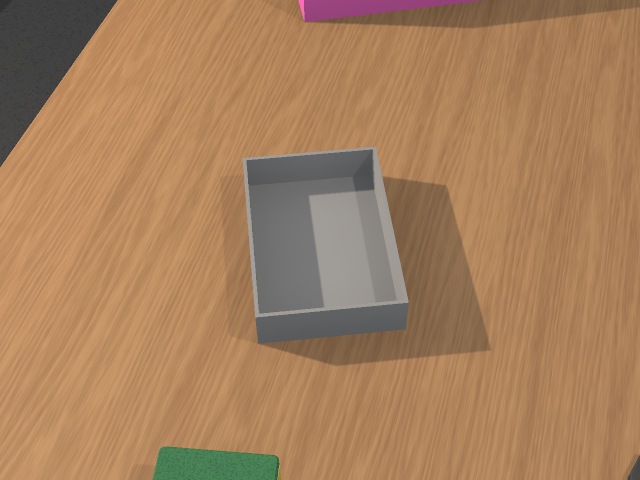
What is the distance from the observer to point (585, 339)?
0.576 m

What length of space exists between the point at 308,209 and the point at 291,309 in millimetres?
86

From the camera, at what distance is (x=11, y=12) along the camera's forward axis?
7.694ft

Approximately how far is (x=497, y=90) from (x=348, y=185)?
0.521 feet

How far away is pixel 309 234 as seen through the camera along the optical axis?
2.063 ft

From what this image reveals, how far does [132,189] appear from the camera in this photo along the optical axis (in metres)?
0.661

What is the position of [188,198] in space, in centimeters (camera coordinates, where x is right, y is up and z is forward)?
(-9.4, 3.0, 65.5)

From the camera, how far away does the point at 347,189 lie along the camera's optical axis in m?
0.655

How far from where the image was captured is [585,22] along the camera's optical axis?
77.9cm

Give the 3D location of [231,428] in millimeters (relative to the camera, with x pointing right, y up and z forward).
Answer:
(-52, -111, 539)

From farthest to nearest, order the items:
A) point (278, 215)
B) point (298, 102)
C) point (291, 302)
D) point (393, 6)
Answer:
point (393, 6)
point (298, 102)
point (278, 215)
point (291, 302)

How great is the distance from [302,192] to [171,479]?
0.241 m

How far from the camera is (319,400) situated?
550 mm

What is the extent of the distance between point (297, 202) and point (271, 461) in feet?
0.699

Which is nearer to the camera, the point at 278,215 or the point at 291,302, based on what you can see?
the point at 291,302

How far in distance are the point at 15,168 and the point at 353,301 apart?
0.905 feet

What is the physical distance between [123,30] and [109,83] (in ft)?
0.222

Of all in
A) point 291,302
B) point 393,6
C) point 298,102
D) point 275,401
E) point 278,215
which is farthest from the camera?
point 393,6

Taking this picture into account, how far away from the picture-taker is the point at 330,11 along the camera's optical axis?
0.779 metres

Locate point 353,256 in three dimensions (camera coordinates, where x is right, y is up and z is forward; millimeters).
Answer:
(23, -11, 616)

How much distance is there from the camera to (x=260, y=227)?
24.93 inches

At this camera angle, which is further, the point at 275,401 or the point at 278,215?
the point at 278,215
